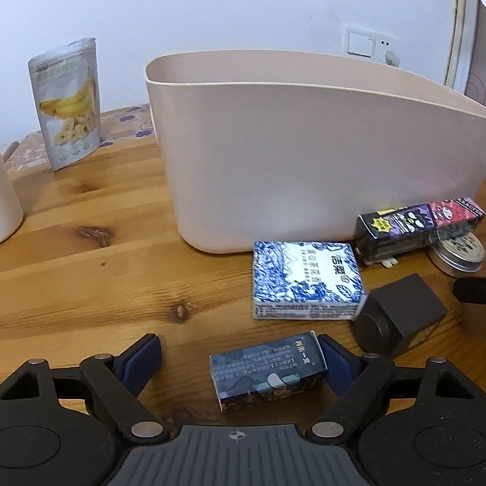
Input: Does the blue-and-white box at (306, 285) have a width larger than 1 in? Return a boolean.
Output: True
